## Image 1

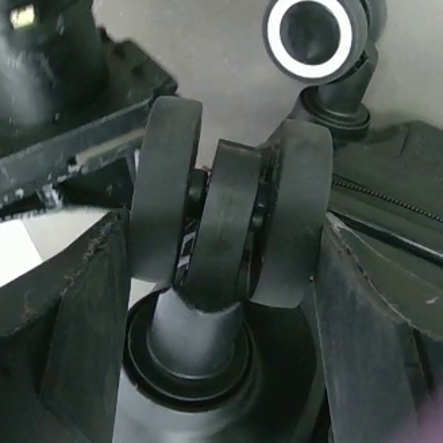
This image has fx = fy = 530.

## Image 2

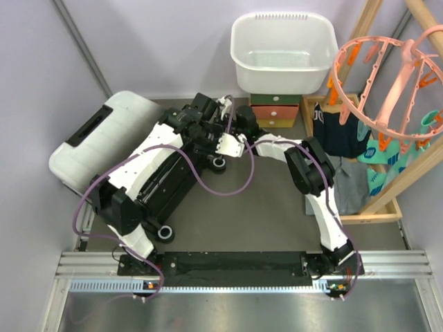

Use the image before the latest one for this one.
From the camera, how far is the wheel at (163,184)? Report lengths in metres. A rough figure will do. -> I'd estimate 0.13 meters.
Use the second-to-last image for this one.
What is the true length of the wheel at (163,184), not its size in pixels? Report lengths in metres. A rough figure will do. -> I'd say 0.05 meters.
